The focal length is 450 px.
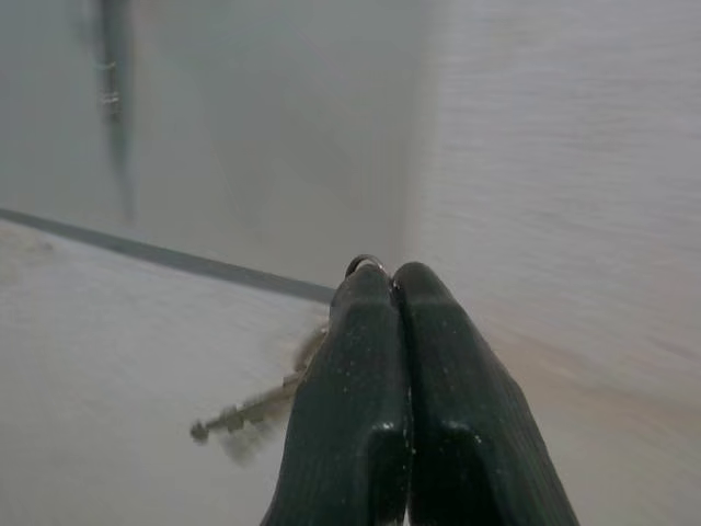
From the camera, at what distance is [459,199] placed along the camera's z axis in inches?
6.85

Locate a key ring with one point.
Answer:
[352,266]

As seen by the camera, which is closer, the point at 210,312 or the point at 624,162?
the point at 624,162

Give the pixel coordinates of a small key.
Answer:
(246,415)

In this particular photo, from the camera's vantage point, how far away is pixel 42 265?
26.1cm

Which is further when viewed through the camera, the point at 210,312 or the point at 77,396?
the point at 77,396

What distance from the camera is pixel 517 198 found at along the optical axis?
6.58 inches

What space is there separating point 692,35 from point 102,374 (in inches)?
13.03

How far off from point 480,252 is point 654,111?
74mm

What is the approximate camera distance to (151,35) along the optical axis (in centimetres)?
18.0

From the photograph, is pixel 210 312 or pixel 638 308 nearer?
pixel 638 308

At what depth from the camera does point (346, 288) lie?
0.09 metres

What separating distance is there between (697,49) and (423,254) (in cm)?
11.0

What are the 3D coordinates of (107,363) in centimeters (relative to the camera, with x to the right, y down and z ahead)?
(-14.9, 6.7, 27.6)

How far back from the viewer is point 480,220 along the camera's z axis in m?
0.17

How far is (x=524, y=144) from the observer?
0.524 feet

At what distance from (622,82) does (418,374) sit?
0.14 m

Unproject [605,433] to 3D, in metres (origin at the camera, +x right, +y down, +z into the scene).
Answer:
(0.112, 0.077, 0.192)

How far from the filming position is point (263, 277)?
21.3 centimetres
